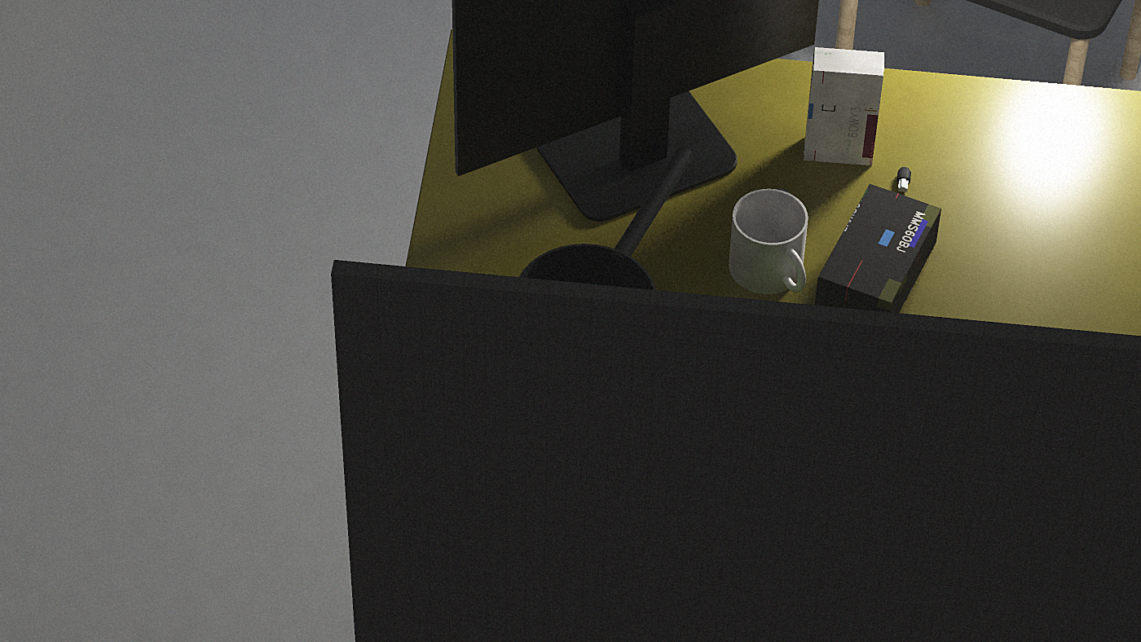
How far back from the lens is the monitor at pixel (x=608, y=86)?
3.91 metres
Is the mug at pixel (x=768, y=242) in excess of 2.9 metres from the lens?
yes
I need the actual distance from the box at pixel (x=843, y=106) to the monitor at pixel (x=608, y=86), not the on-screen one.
0.30 metres
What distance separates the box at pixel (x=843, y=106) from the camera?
3.95 metres
